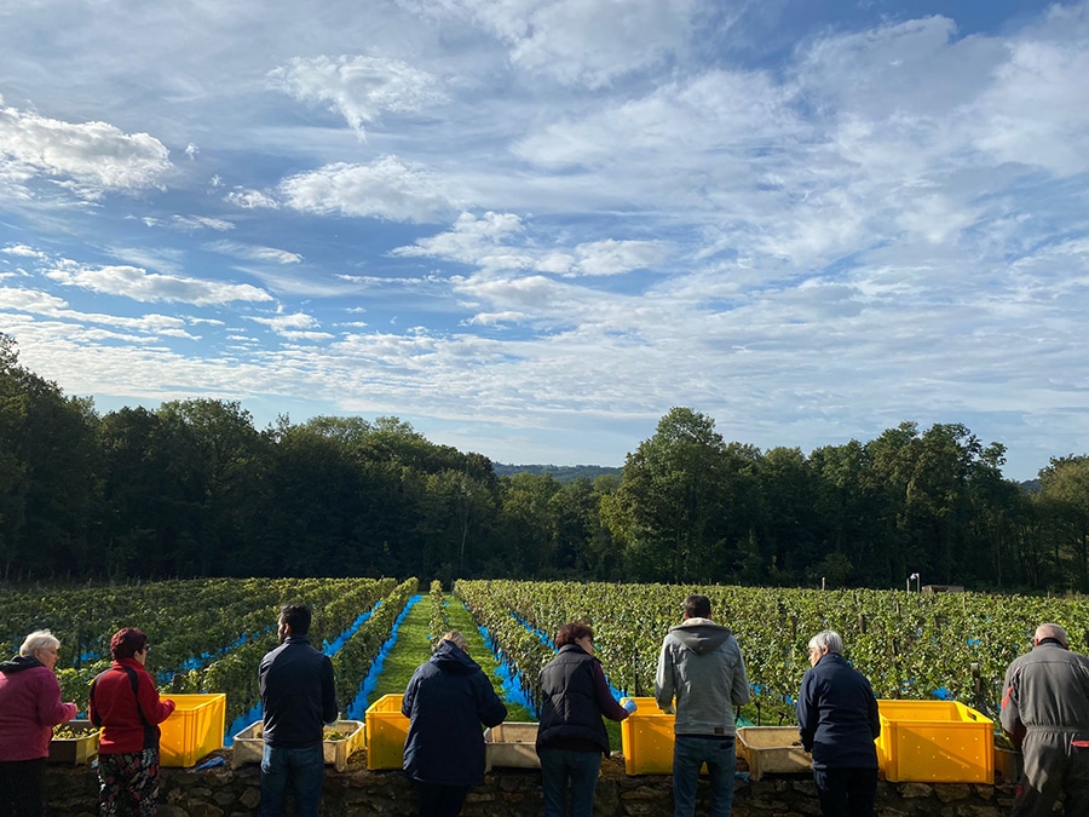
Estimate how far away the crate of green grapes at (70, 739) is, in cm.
464.8
